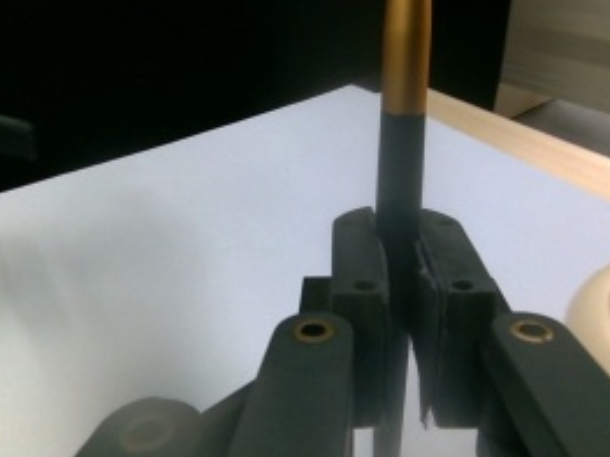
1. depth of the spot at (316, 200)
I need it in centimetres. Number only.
44.3
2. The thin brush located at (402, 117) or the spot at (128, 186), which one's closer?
thin brush located at (402, 117)
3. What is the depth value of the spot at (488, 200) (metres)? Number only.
0.410
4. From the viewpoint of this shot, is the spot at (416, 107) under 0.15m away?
yes
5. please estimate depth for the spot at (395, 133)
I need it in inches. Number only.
3.4
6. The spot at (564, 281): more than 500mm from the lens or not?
no
